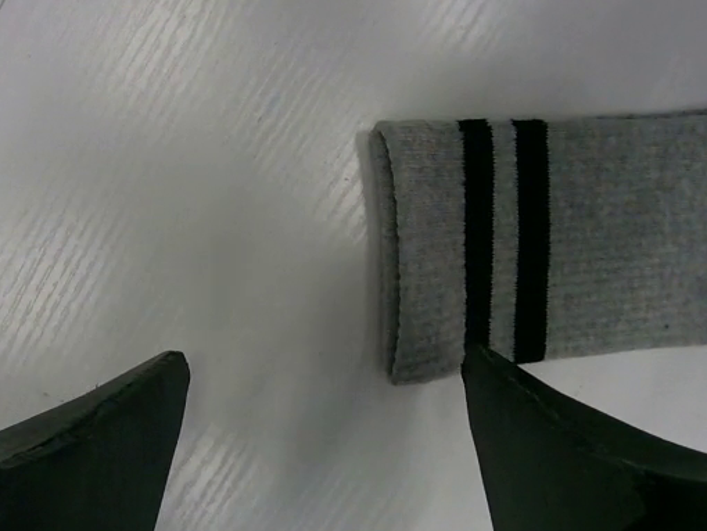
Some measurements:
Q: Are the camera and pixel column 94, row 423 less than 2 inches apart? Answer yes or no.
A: No.
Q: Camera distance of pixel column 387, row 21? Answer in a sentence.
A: Its depth is about 6.7 inches.
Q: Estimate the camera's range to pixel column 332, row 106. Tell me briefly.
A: Approximately 6.7 inches.
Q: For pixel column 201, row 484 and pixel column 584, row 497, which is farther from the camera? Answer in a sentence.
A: Pixel column 201, row 484 is farther.
